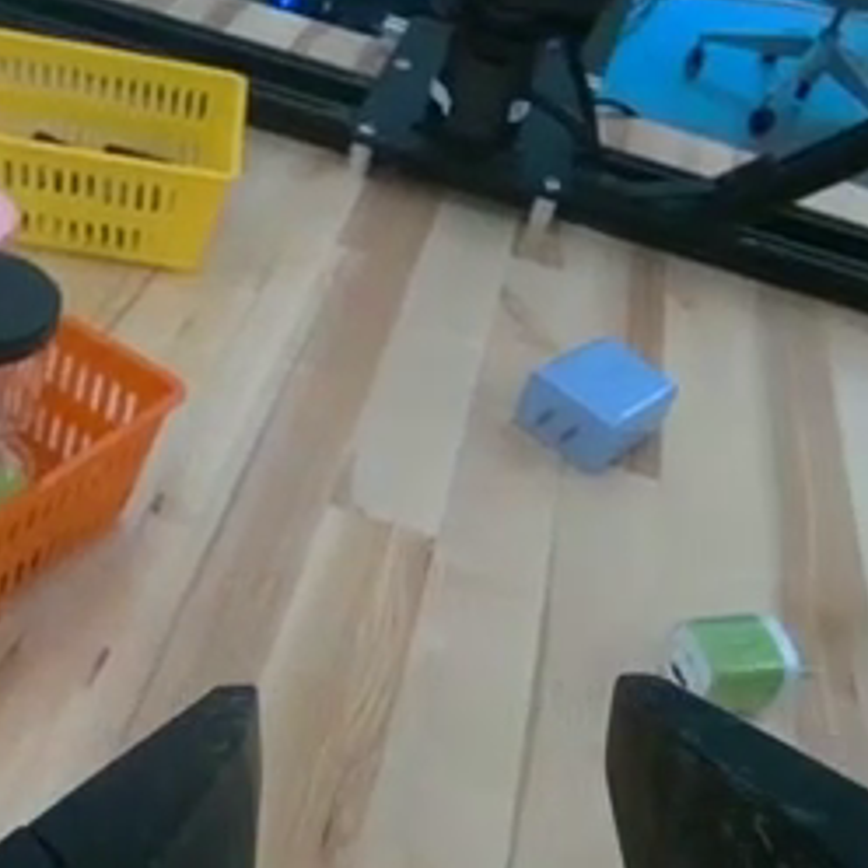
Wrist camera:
<question>Please work out how wide the small blue block at (x=596, y=397) is. Reply in plain English.</question>
<answer>That'd be about 5.2 cm.</answer>
